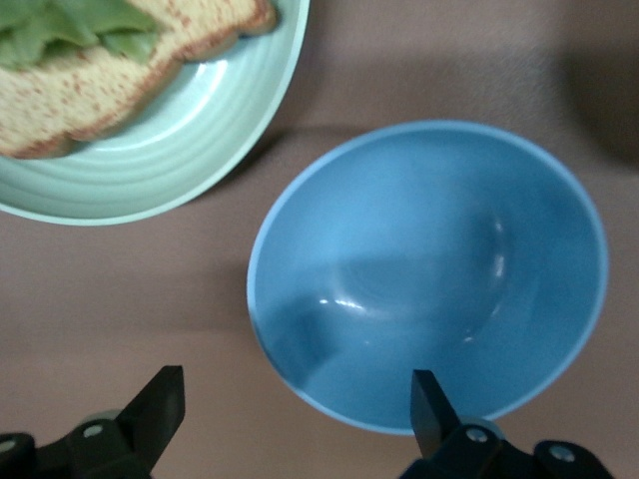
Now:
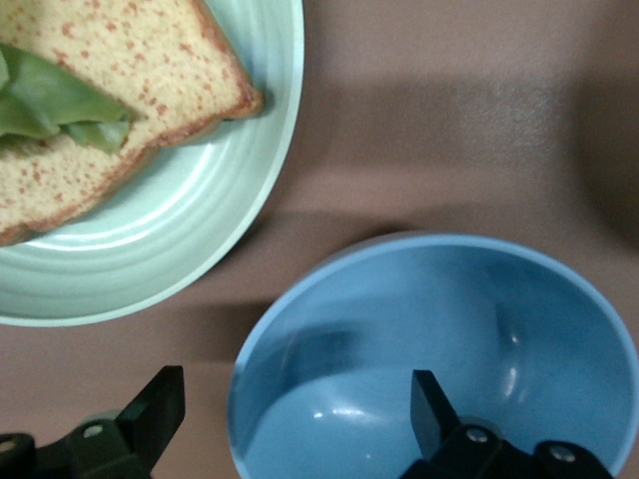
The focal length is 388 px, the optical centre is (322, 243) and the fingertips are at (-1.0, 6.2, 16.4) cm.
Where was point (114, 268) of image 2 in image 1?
[142, 179]
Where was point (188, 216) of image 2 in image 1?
[208, 129]
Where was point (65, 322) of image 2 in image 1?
[101, 222]
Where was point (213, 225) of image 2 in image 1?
[231, 135]
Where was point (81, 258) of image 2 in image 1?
[114, 170]
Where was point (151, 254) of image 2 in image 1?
[173, 165]
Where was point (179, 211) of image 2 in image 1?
[200, 125]
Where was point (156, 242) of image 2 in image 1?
[178, 154]
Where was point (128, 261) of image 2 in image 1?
[153, 172]
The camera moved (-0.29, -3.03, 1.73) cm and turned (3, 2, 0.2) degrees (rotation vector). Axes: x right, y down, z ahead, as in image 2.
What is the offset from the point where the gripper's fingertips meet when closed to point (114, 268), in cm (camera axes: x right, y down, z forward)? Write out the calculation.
Match in image 1: (142, 179)
Lens distortion: small
Corrected for the turn = (142, 179) rotated by (-3, -2, -0.2) degrees = (126, 199)
Parallax in y = 199 - 268 = -69 px
Pixels from centre = 199 - 243 = -44 px
Depth = (focal length · move down - pixels from centre · move ahead) / parallax = (388 · (-3.03) - (-44) · 1.73) / (-69) = (-1175.64 - (-76.12)) / (-69) = -1099.52 / (-69) = 15.9 cm
Right of the camera = (x - centre x) · depth / focal length = (114 - 322) · 15.9 / 388 = -8.5 cm
Down from the camera = (y - centre y) · depth / focal length = (268 - 243) · 15.9 / 388 = 1.0 cm
Offset = (right, down, depth) - fingertips = (-8.5, 1.0, 15.9) - (-1.0, 6.2, 16.4) = (-7.5, -5.2, -0.5) cm
Would closing now pinch that exact spot? no
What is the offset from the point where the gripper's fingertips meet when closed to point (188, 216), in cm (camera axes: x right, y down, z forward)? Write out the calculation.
Match in image 1: (208, 129)
Lens distortion: small
Corrected for the turn = (208, 129) rotated by (-3, -2, -0.2) degrees = (194, 150)
Parallax in y = 150 - 216 = -66 px
Pixels from centre = 150 - 243 = -93 px
Depth = (focal length · move down - pixels from centre · move ahead) / parallax = (388 · (-3.03) - (-93) · 1.73) / (-66) = (-1175.64 - (-160.89)) / (-66) = -1014.75 / (-66) = 15.4 cm
Right of the camera = (x - centre x) · depth / focal length = (188 - 322) · 15.4 / 388 = -5.3 cm
Down from the camera = (y - centre y) · depth / focal length = (216 - 243) · 15.4 / 388 = -1.1 cm
Offset = (right, down, depth) - fingertips = (-5.3, -1.1, 15.4) - (-1.0, 6.2, 16.4) = (-4.3, -7.3, -1.0) cm
Would closing now pinch that exact spot? no
